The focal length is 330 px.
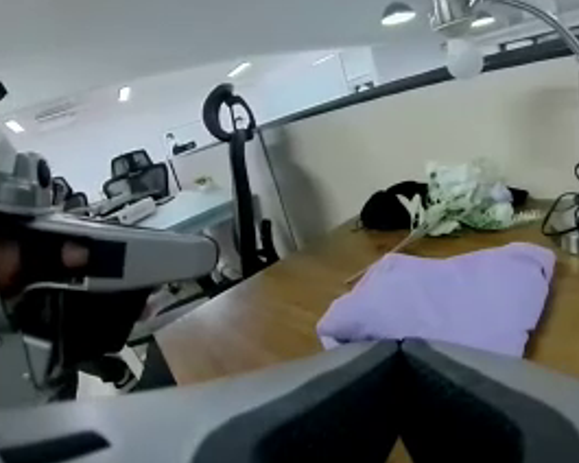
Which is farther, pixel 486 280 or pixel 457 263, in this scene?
pixel 457 263

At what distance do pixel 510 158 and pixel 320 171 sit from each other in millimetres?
623

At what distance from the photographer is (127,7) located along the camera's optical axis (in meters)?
3.403

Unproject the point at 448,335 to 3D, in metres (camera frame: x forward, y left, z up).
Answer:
(0.292, -0.148, -0.106)

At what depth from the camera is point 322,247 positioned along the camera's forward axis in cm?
67.0

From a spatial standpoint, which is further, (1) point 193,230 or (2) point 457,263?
(1) point 193,230

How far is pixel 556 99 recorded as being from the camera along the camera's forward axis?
0.382m

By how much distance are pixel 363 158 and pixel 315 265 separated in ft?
1.223

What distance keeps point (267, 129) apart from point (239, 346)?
934 mm

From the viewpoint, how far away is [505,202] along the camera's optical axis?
1.386 feet

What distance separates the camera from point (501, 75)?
1.462ft

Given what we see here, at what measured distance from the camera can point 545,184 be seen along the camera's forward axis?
1.498 feet

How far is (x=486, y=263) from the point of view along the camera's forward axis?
13.09 inches

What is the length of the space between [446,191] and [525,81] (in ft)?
0.785

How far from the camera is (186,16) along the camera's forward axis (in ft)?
12.529

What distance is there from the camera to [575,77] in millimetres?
340

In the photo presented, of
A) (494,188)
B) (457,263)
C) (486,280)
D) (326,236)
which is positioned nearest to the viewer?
(486,280)

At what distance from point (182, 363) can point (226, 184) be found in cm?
149.4

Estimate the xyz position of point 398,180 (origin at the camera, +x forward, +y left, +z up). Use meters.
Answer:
(0.763, -0.261, 0.123)

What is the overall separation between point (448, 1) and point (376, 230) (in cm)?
44.9

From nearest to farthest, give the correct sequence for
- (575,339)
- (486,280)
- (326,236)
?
(575,339), (486,280), (326,236)

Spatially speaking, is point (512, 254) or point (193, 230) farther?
point (193, 230)

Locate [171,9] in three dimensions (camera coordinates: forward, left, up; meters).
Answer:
(3.663, 1.627, 2.620)
